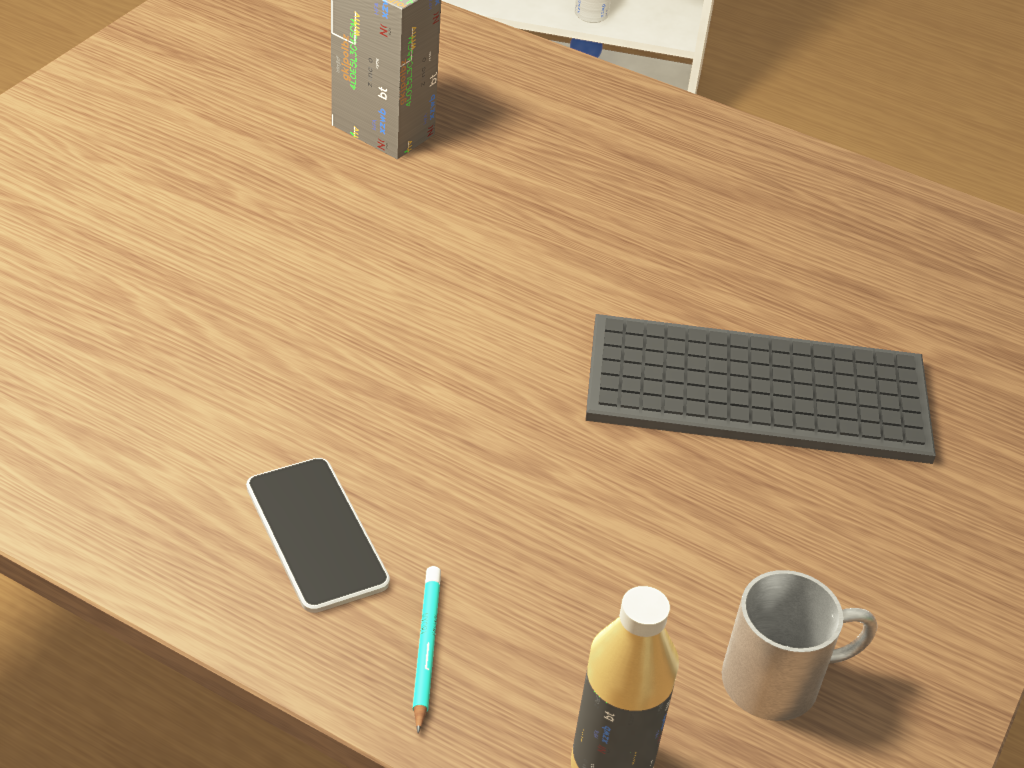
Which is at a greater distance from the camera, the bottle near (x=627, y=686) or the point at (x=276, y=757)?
point at (x=276, y=757)

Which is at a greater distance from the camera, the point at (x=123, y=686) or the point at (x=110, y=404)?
point at (x=123, y=686)

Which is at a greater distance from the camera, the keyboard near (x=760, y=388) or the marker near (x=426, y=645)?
keyboard

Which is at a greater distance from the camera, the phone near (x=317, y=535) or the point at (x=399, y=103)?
point at (x=399, y=103)

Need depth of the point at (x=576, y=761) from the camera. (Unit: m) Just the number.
1.09

